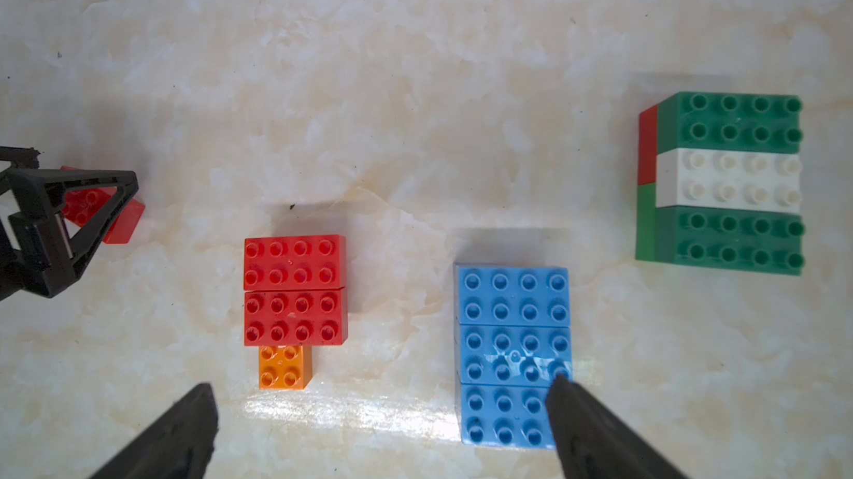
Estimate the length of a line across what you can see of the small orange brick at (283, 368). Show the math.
True size ≈ 3.5 cm
Edge pixels: (259, 368), (311, 368)
Size in the image = 311 - 259 = 52 px
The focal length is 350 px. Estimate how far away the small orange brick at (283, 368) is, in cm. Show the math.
Depth = focal length * true size / size in the image = 350 * 3.5 / 52 = 23.6 cm
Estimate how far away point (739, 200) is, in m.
0.198
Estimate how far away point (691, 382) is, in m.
0.229
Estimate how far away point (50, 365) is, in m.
0.275
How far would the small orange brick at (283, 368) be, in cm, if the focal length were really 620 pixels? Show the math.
Depth = focal length * true size / size in the image = 620 * 3.5 / 52 = 41.7 cm
